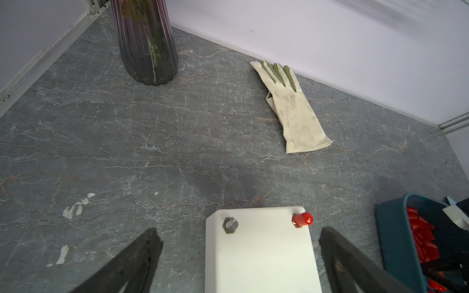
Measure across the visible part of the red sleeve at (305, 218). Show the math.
Actual size: about 2.4 cm
Opposite edges: (292, 221), (313, 217)
Apparent size = sqrt((313 - 292)^2 + (221 - 217)^2) = 21 px
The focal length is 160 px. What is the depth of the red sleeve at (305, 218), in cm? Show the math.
Distance = focal length * actual size / apparent size = 160 * 2.4 / 21 = 18.3 cm
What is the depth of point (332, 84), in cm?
51.2
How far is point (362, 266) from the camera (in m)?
0.065
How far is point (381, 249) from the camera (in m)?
0.326
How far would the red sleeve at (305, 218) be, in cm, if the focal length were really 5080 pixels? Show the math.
Distance = focal length * actual size / apparent size = 5080 * 2.4 / 21 = 580.6 cm
